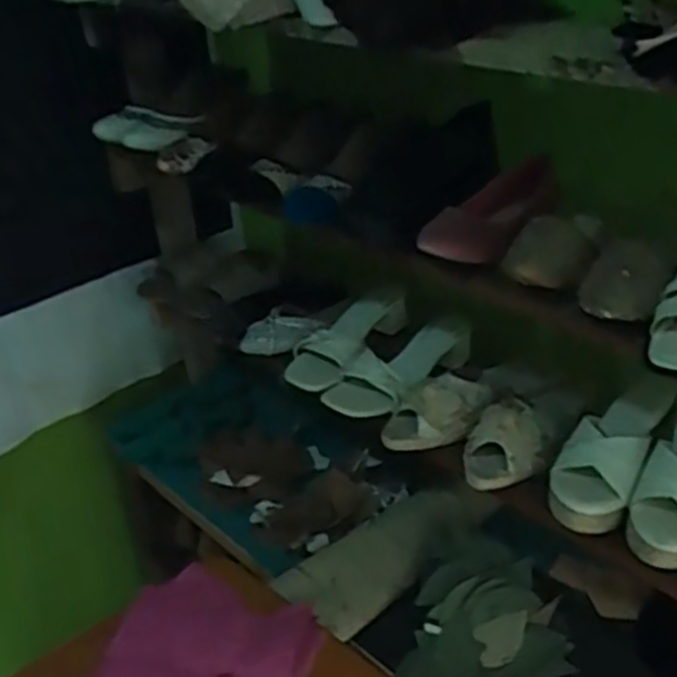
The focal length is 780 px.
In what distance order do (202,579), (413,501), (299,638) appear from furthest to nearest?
(413,501) → (202,579) → (299,638)

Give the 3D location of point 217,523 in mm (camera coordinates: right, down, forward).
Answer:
(-191, 291, 1225)

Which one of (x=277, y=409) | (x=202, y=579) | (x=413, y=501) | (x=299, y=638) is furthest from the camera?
(x=277, y=409)

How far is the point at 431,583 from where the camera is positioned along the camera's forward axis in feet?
3.161

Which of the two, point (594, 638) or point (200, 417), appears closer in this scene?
point (594, 638)

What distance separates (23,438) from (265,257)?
567mm

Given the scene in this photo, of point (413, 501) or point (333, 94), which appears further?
point (413, 501)

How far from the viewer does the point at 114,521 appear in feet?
4.693

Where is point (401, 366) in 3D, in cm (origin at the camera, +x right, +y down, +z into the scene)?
(8.2, 3.7, 101.2)

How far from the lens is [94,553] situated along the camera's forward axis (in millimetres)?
1437

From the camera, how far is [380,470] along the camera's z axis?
47.19 inches

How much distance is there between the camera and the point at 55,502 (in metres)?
1.396

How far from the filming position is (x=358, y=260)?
114.1 cm

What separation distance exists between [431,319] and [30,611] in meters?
0.946

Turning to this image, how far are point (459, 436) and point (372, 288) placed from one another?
0.355m

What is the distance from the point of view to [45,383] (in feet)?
4.544

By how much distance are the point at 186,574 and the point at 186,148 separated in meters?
0.542

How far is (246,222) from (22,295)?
1.361 ft

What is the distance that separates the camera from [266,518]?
119.9 centimetres

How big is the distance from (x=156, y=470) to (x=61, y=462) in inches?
7.22

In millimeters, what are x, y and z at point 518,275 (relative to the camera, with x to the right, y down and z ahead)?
(160, -56, 688)

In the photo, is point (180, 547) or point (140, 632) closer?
point (140, 632)

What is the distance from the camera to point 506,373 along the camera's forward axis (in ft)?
3.292
